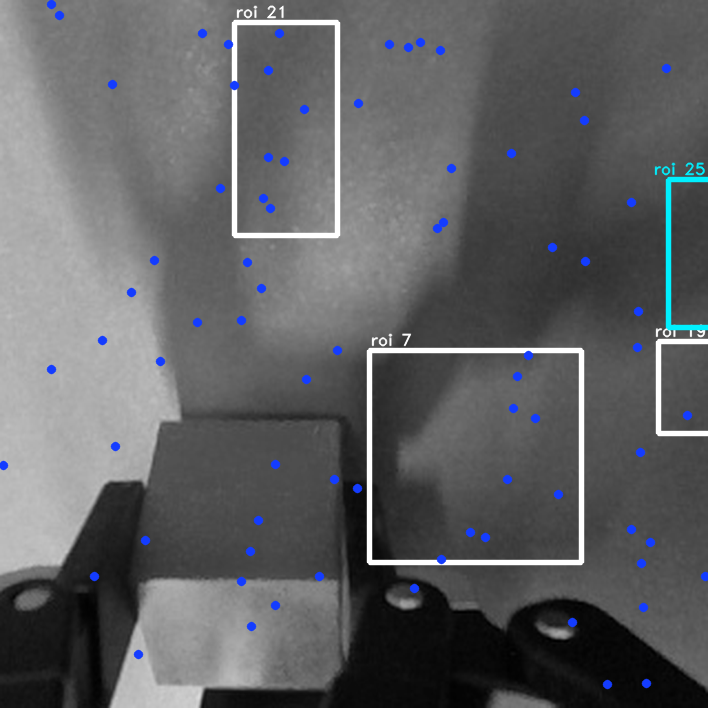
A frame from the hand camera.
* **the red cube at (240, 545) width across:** 34 millimetres
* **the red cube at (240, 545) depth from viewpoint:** 141 millimetres
